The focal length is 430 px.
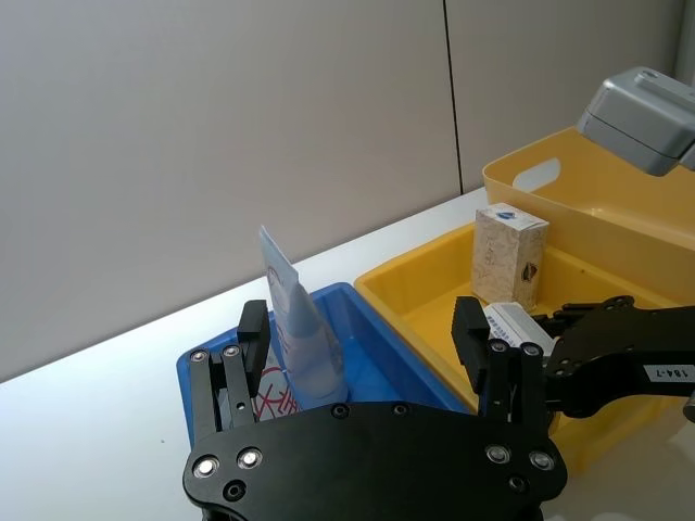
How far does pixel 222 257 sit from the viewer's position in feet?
1.865

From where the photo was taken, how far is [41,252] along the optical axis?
46.9 centimetres

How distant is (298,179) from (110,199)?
225 millimetres

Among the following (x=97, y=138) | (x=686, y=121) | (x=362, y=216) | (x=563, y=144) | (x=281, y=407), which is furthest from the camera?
(x=362, y=216)

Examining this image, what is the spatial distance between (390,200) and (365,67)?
0.629ft

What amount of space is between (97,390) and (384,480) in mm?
465

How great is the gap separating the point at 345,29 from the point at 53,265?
438 mm

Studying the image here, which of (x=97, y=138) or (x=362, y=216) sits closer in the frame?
(x=97, y=138)

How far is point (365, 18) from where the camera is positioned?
0.517 metres

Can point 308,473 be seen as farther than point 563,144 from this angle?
No

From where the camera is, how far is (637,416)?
0.294 m

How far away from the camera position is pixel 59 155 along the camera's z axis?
17.23 inches

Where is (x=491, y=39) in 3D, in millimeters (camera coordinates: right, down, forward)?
(206, -317, 603)

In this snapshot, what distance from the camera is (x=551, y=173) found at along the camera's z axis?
2.177 ft

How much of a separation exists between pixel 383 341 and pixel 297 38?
0.363m

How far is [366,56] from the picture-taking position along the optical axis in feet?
1.766

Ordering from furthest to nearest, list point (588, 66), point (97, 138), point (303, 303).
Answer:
point (588, 66), point (97, 138), point (303, 303)

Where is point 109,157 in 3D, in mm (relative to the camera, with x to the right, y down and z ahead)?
(-257, -113, 459)

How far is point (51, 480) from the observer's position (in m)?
0.376

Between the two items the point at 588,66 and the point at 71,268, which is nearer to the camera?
the point at 71,268

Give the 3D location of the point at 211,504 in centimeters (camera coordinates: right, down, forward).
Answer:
(-3.2, 5.7, 10.0)

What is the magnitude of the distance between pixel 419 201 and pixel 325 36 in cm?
28.0

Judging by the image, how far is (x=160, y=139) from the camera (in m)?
0.473
